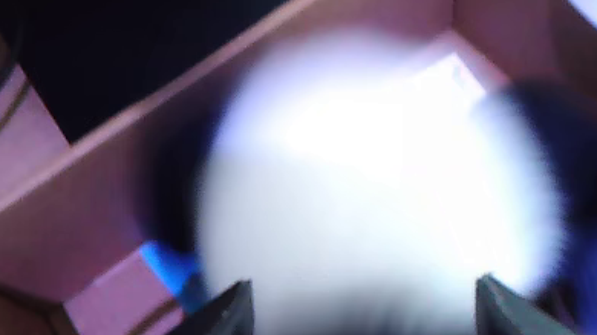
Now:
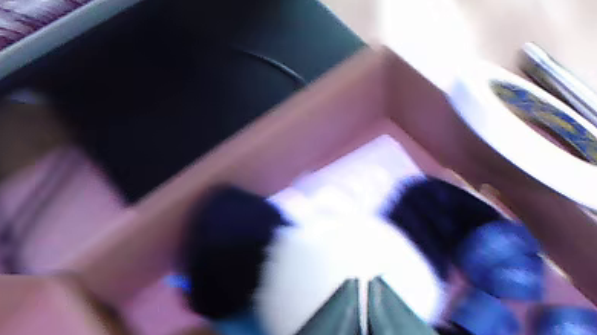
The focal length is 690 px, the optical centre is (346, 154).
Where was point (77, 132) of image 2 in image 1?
[23, 50]
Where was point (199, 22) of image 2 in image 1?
out of view
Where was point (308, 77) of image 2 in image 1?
out of view
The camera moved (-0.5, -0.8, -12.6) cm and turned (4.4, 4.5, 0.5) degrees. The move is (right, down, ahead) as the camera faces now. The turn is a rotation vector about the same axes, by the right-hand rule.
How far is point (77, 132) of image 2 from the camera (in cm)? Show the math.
In image 1: (23, 50)
Lens distortion: small
Corrected for the turn = (23, 50) rotated by (-4.4, -4.5, -0.5) degrees = (-43, 104)
Shift in x = -43 - 77 = -120 px
Pixels from centre = -43 - 346 = -389 px
Depth = (focal length * move right - pixels from centre * move ahead) / shift = (690 * (-0.5) - (-389) * (-12.6)) / (-120) = (-345 - 4901.4) / (-120) = -5246.4 / (-120) = 43.7 cm
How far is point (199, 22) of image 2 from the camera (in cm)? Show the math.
In image 1: out of view, so can't triangulate
Estimated depth ~ 47.4 cm
